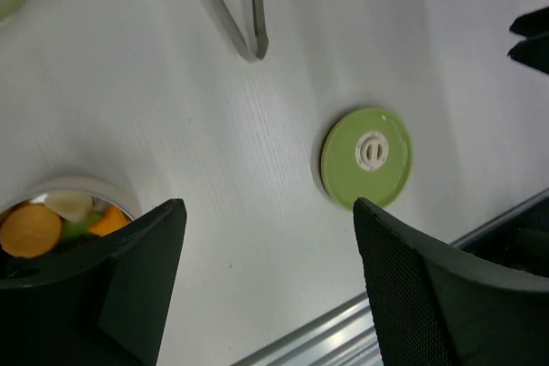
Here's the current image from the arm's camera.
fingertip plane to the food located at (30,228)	4 centimeters
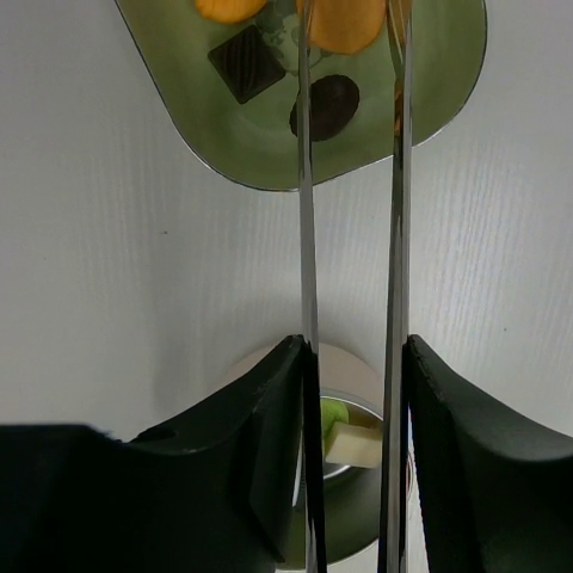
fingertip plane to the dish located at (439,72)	14 centimeters
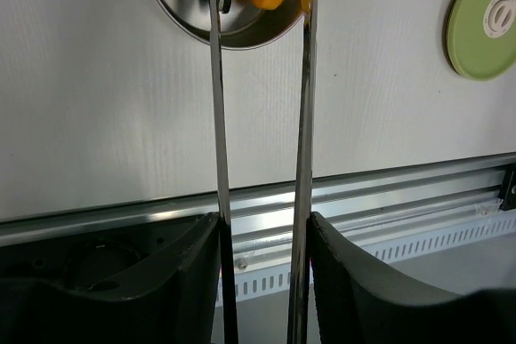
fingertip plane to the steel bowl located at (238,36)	17 centimeters
